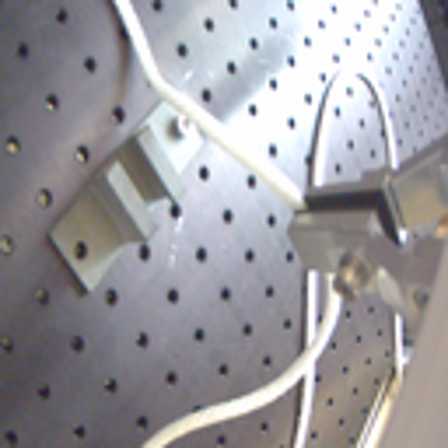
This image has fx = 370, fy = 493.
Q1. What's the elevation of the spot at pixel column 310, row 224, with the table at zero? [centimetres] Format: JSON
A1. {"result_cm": 8.9}

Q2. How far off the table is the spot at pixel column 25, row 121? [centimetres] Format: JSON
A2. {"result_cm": 0.0}

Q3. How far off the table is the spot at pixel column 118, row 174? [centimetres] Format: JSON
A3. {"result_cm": 2.8}

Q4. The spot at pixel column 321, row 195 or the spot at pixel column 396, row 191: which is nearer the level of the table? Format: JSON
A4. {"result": "spot at pixel column 321, row 195"}

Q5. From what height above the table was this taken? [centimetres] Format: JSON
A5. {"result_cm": 17.5}

